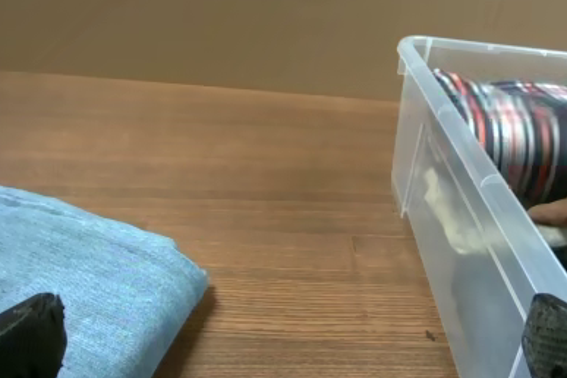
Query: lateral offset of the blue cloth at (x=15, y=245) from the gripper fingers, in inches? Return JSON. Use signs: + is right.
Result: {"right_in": -6.7}
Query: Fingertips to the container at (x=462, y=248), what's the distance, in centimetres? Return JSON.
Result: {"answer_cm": 20.4}
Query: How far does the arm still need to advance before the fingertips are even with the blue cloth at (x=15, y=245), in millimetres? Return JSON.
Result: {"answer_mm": 158}
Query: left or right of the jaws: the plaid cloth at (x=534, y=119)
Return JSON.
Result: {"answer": "right"}
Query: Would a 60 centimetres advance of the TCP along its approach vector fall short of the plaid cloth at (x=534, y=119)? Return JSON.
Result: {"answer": false}
